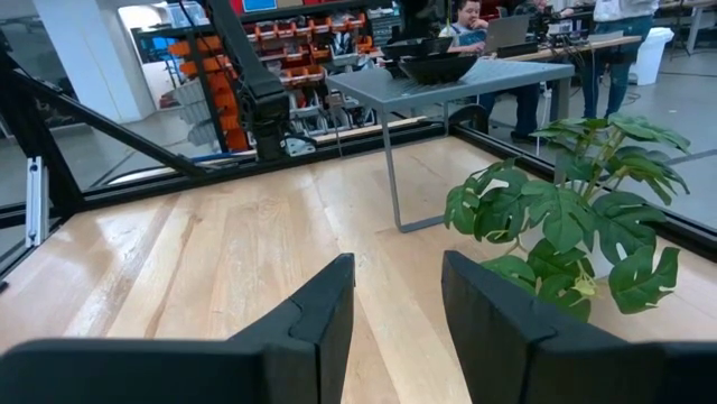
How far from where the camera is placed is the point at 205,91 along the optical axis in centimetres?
256.0

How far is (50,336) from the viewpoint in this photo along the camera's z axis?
0.340 metres

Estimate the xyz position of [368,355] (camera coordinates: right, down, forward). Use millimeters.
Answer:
(6, 113, 273)

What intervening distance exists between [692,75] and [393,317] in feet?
17.981

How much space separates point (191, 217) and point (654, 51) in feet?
15.134

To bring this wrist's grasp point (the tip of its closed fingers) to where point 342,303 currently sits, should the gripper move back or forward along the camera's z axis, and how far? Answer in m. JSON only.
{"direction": "back", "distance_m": 0.031}

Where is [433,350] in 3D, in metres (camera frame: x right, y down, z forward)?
(0.054, 0.108, 0.268)

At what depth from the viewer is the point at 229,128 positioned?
269.7cm

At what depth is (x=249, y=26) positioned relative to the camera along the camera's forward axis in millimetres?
1993

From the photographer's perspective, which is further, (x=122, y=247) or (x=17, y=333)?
(x=122, y=247)

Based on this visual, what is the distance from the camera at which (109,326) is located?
343mm

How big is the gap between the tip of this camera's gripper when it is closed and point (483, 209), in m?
0.207

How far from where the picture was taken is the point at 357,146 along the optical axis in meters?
0.710

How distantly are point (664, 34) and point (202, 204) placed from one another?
4.600 meters

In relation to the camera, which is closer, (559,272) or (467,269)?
(467,269)

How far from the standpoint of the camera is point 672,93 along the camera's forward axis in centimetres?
362.8

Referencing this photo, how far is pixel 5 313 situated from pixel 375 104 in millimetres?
452

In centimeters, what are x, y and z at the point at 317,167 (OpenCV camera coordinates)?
(-7.9, -6.8, 67.1)

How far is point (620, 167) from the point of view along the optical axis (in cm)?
26.4

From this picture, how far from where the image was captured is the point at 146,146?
0.619 metres

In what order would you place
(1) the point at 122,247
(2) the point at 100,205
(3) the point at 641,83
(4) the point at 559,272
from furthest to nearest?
(3) the point at 641,83 → (2) the point at 100,205 → (1) the point at 122,247 → (4) the point at 559,272

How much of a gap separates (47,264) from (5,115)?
244 millimetres

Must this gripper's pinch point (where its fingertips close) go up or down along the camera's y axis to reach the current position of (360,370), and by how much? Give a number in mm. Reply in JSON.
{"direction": "down", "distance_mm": 102}

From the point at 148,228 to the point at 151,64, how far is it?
4.772 m

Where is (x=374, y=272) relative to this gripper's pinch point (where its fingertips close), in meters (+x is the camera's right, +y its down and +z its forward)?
(0.004, 0.049, 0.255)

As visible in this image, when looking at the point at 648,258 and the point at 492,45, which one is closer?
the point at 648,258

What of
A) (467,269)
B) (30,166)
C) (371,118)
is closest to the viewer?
(467,269)
